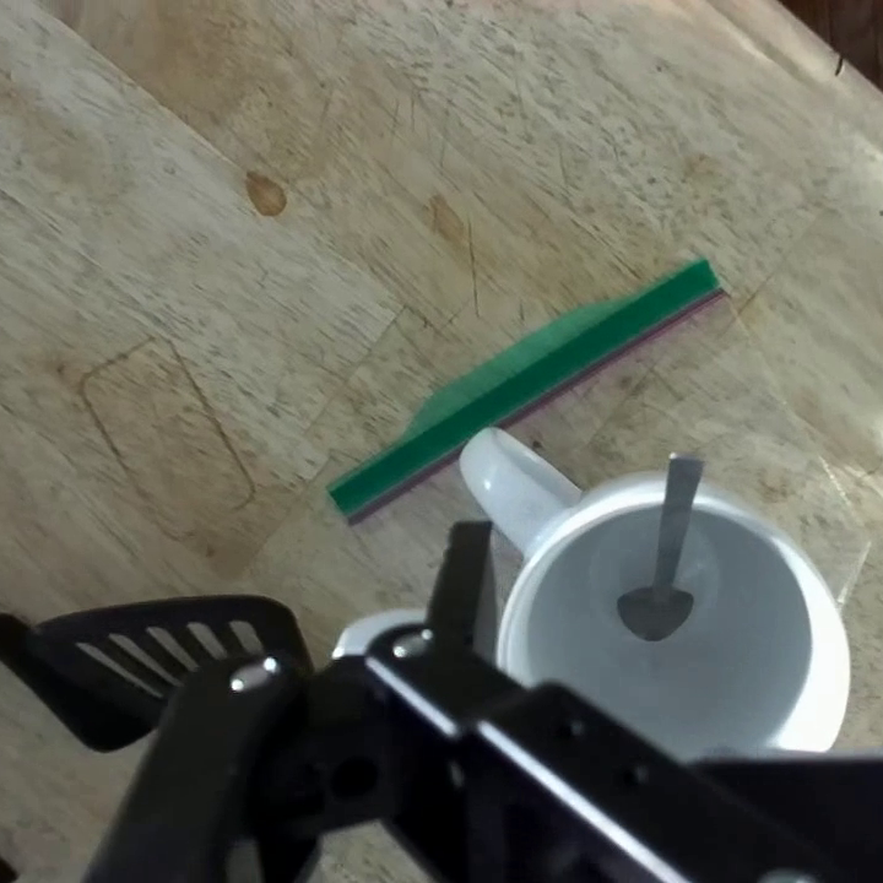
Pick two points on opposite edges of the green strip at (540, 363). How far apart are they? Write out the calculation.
True span ≈ 16.6 cm
Edge pixels: (330, 494), (706, 261)
Span in the image = √((706 − 330)² + (494 − 261)²) = 442 px
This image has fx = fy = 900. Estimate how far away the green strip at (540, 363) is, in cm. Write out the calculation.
Depth = focal length × true span / span in the image = 900 × 16.6 / 442 = 33.8 cm
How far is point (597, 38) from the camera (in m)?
0.323
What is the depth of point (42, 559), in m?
0.350
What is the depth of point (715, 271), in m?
0.331
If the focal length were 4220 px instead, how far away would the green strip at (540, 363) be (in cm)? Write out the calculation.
Depth = focal length × true span / span in the image = 4220 × 16.6 / 442 = 158.5 cm
